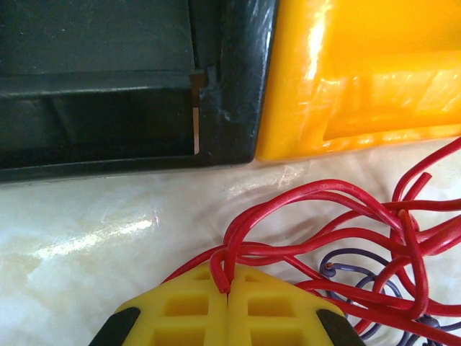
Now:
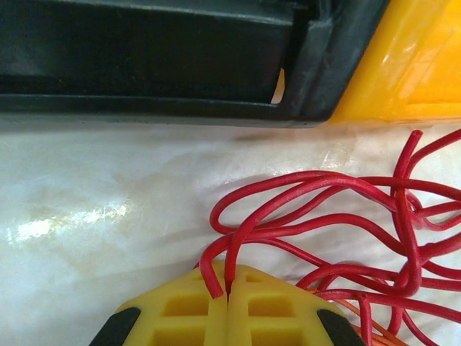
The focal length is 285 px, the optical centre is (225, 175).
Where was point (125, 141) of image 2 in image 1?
[86, 185]
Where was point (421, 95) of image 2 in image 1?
[336, 133]
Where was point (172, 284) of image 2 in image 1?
on the gripper
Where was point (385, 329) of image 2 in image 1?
hidden
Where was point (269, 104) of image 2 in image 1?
[189, 155]
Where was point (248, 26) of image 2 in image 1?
[149, 96]
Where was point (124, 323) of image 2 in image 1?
on the gripper
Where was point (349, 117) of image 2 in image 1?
[271, 157]
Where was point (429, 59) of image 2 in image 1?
[330, 104]
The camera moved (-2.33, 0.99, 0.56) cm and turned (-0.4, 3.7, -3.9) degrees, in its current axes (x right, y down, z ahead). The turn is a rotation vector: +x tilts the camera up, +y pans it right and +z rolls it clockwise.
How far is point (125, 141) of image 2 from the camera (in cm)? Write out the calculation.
Match in image 1: (86, 185)
Lens distortion: small
Without the rotation = (86, 185) rotated by (0.4, -3.7, 3.9) degrees = (62, 173)
Parallax in x = 62 - 125 = -63 px
Pixels from centre = 62 - 225 = -163 px
Depth = (focal length · move right - pixels from centre · move ahead) / parallax = (285 · (-2.33) - (-163) · 0.56) / (-63) = (-664.05 - (-91.28)) / (-63) = -572.77 / (-63) = 9.1 cm
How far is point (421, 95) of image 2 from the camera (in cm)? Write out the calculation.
Match in image 1: (336, 133)
Lens distortion: small
Without the rotation = (336, 133) rotated by (0.4, -3.7, 3.9) degrees = (318, 139)
Parallax in x = 318 - 421 = -103 px
Pixels from centre = 318 - 225 = 93 px
Depth = (focal length · move right - pixels from centre · move ahead) / parallax = (285 · (-2.33) - 93 · 0.56) / (-103) = (-664.05 - 52.08) / (-103) = -716.13 / (-103) = 7.0 cm
